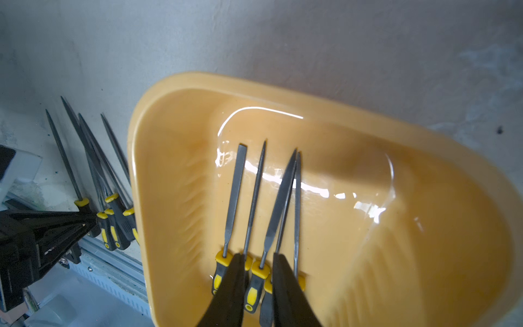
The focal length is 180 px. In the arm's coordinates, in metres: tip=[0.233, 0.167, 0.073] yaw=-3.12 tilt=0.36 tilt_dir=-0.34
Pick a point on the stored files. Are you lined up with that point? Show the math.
Stored files: pixel (234, 198)
Where the gripper would land: (284, 204)
Gap right in the image ≈ -0.044 m
Gap up in the image ≈ -0.002 m
Image right, in the arm's axes = (cos(yaw), sin(yaw)) = (cos(-3.12), sin(-3.12)) = (-1.000, -0.022)
Image up, in the arm's axes = (-sin(yaw), cos(yaw)) = (0.022, -1.000)
Move = gap right · image right + gap up · image up = -0.044 · (-1.000, -0.022) + (-0.002) · (0.022, -1.000) = (0.044, 0.003) m
New position = tip + move = (0.233, 0.167) + (0.044, 0.003) = (0.277, 0.170) m
Distance to move = √(0.044² + 0.003²) = 0.044 m
Lined up (within 0.02 m)? 0.044 ≥ 0.02, so no
